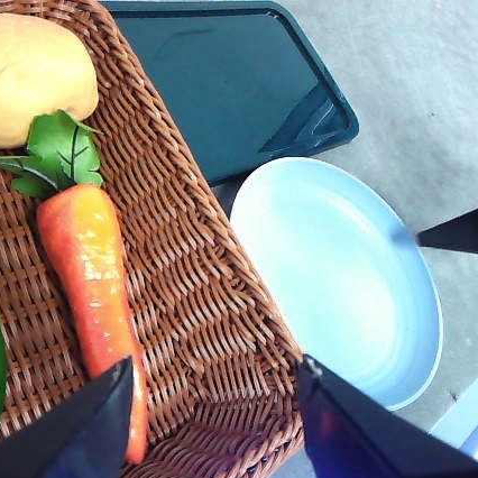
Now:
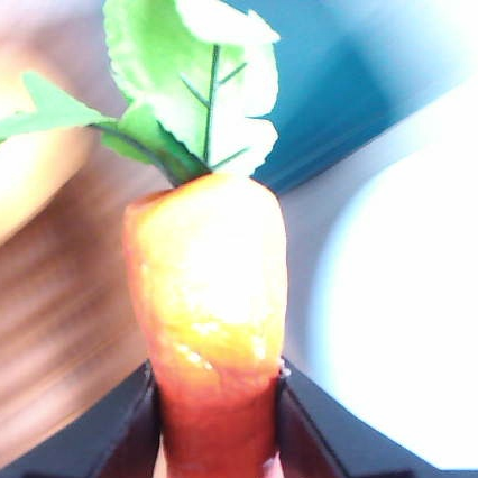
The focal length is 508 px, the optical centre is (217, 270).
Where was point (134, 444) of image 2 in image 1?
on the gripper
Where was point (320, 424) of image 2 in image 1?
on the gripper
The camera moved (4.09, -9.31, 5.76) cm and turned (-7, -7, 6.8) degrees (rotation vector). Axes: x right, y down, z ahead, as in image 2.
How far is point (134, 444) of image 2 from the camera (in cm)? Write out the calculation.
Match in image 1: it moves with the camera, so can't triangulate
Estimated depth ≈ 9.9 cm
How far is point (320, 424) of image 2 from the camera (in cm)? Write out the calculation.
Match in image 1: it moves with the camera, so can't triangulate
Estimated depth ≈ 9.3 cm
